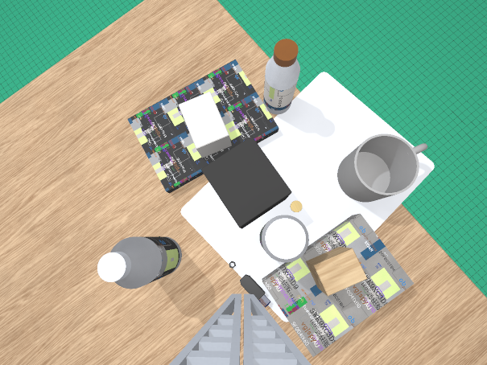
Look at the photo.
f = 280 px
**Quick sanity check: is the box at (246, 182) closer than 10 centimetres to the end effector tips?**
nope

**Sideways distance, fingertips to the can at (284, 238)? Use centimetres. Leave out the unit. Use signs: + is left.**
-4.5

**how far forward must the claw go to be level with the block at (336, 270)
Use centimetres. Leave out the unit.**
22.6

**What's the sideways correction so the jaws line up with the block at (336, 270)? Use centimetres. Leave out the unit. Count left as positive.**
-11.3

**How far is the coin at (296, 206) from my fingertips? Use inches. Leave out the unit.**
13.7

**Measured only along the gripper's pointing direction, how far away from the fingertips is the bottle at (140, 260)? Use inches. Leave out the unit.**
7.7

